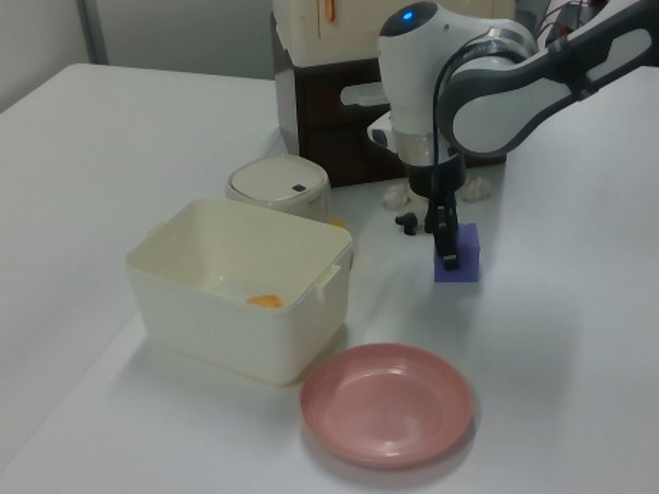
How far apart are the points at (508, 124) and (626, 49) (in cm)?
13.2
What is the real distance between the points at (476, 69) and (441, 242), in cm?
26.3
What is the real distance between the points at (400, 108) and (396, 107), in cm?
0.7
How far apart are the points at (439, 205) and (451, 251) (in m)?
0.063
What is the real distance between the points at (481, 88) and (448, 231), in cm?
24.3
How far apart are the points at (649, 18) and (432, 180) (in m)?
0.333
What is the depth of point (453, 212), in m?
1.141
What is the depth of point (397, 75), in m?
1.000
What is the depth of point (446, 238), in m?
1.117
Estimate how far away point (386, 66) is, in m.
1.005
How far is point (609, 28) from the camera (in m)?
0.849
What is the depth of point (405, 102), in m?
1.021
